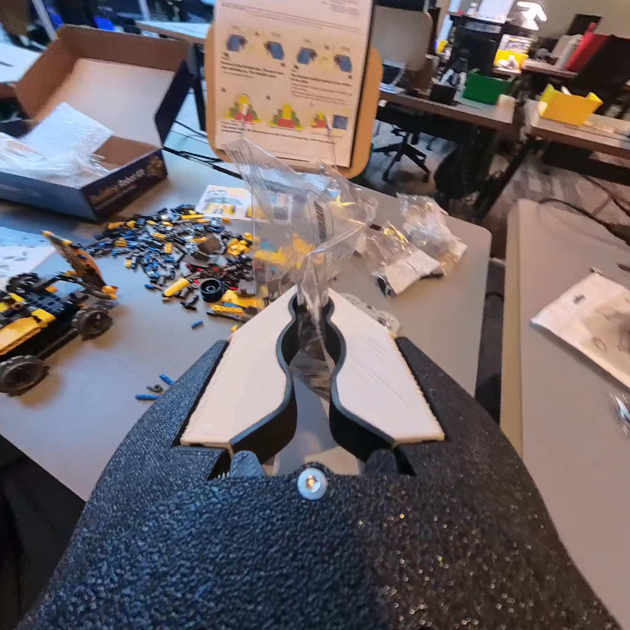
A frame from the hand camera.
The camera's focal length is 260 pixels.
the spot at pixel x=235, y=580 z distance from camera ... 40 millimeters
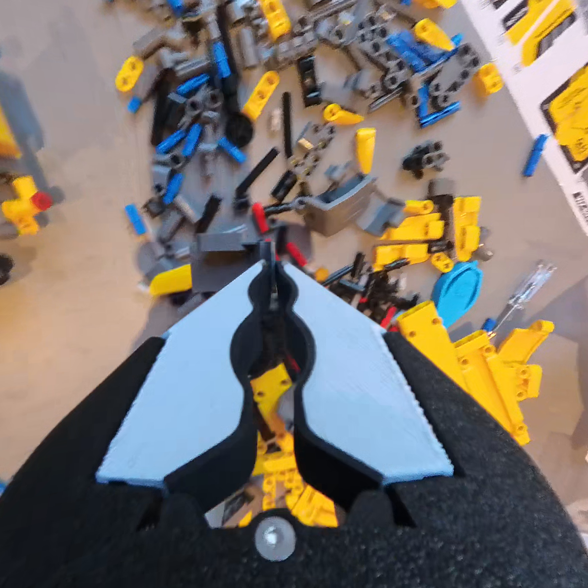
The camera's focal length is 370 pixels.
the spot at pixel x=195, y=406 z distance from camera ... 75 millimeters
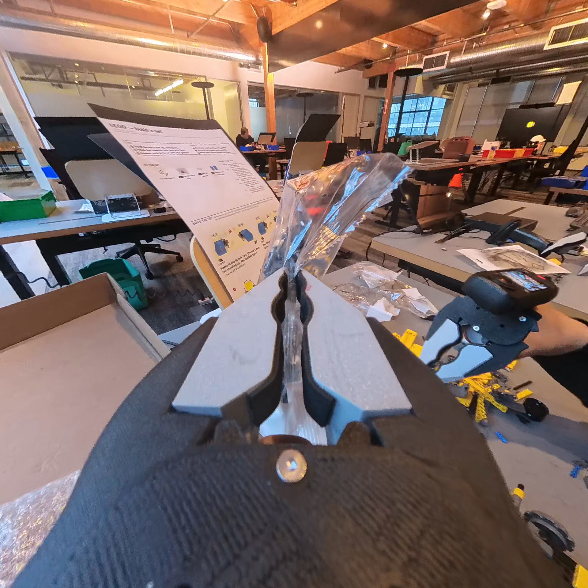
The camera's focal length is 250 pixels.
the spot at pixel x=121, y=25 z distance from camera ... 4478 millimeters
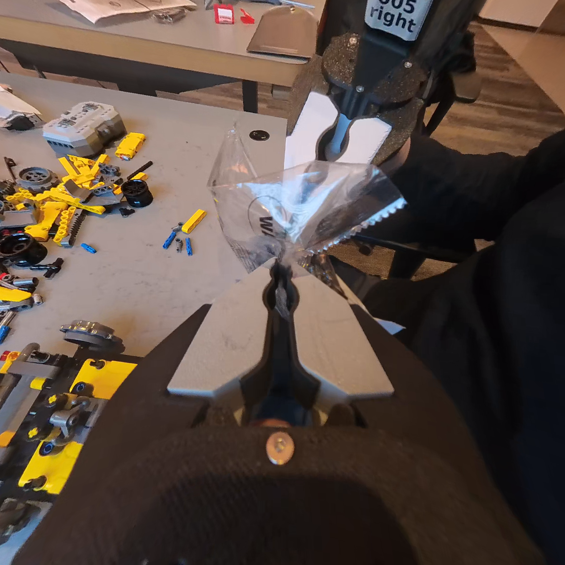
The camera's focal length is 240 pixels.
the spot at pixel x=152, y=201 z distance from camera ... 310 millimeters
